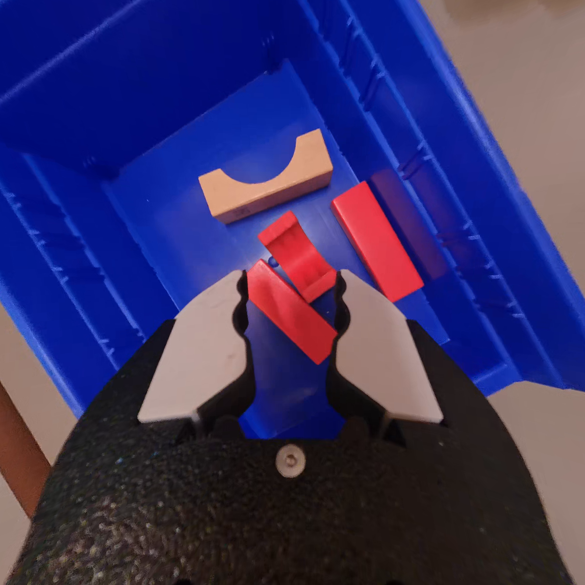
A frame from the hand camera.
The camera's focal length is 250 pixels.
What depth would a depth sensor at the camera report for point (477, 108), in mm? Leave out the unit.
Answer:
96
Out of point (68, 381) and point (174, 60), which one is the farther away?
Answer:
point (174, 60)
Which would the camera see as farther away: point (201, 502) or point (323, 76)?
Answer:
point (323, 76)
